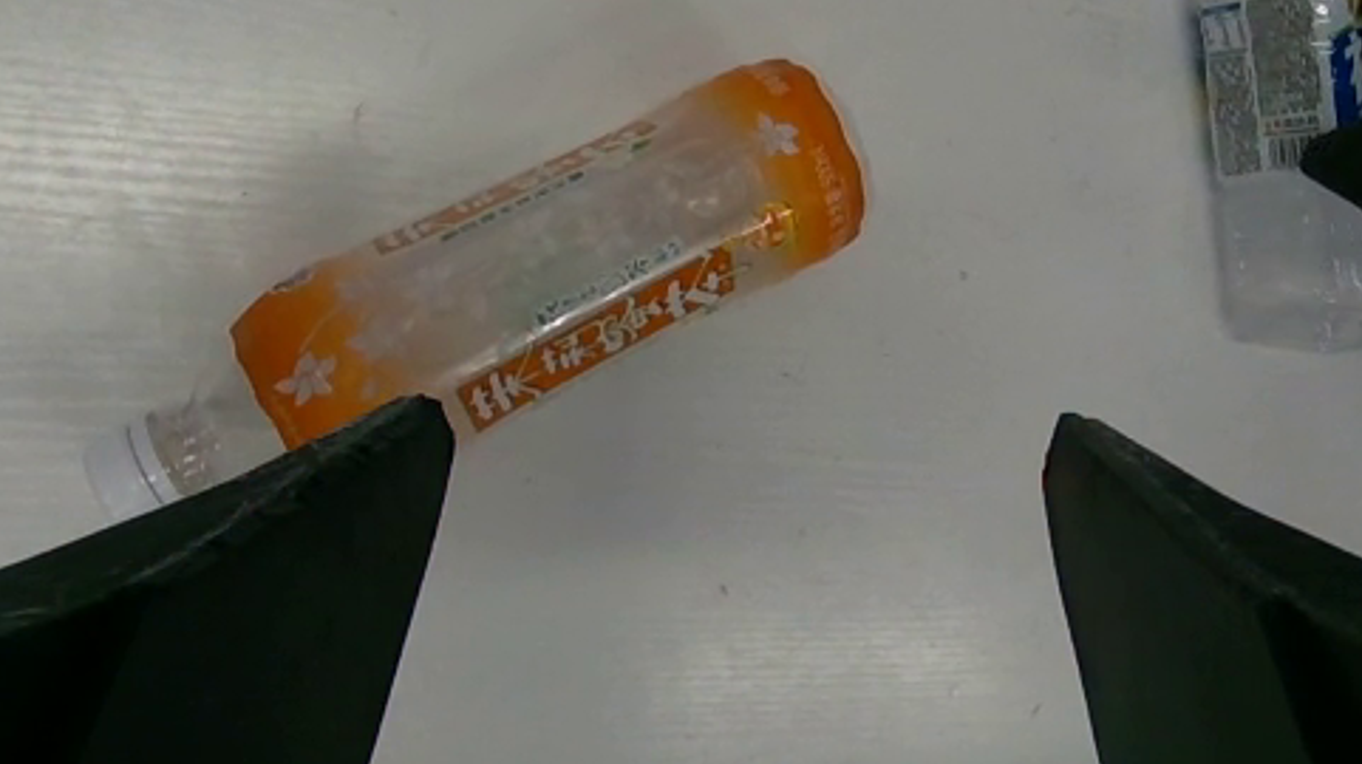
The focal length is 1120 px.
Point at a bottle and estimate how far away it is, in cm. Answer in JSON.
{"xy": [494, 298], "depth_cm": 28.5}
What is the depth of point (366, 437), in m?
0.12
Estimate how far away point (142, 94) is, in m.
0.30
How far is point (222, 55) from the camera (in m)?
0.31
